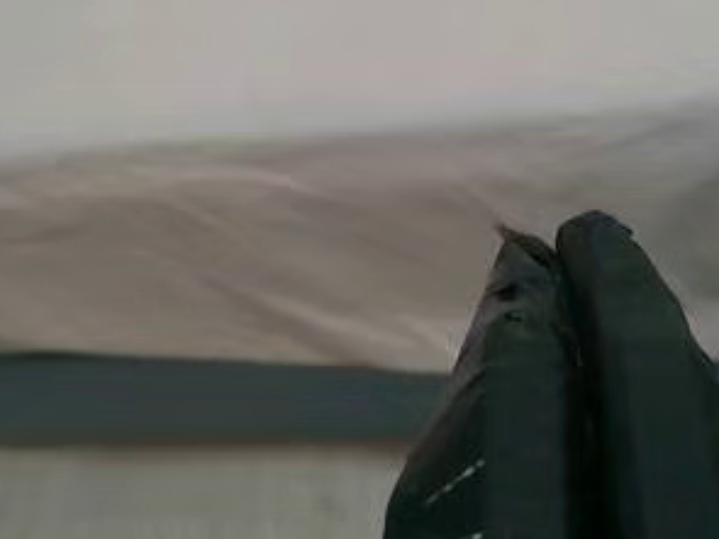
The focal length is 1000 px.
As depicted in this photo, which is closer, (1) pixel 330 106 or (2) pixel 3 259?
(1) pixel 330 106

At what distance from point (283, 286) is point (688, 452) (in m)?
0.578

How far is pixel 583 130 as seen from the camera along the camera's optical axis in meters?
0.530

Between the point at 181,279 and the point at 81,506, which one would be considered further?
the point at 81,506

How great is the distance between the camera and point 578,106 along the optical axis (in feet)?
1.730

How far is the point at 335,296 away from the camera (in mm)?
643

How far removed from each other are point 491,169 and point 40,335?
342 millimetres

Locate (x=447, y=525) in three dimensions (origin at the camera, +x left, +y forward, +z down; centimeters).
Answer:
(-0.6, 7.0, 1.7)

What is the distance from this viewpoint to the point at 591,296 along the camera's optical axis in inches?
3.33

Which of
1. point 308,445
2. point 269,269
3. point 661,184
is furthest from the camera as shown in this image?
point 308,445

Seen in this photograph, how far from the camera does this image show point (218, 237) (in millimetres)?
615

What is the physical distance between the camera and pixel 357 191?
0.572 meters

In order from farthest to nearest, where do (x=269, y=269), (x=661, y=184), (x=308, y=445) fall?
(x=308, y=445), (x=269, y=269), (x=661, y=184)

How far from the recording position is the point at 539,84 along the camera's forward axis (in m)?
0.536

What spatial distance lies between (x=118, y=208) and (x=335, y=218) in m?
0.129

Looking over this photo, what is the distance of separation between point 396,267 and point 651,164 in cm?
17.0

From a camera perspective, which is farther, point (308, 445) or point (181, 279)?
point (308, 445)

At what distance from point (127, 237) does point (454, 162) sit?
8.29 inches

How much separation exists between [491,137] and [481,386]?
0.475 meters

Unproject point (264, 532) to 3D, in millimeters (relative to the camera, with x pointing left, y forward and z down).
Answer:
(79, 885, 221)

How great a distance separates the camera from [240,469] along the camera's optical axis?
924 millimetres

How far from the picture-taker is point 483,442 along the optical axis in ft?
0.231

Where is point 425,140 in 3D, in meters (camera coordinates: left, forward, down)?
(-0.036, 0.547, -0.072)
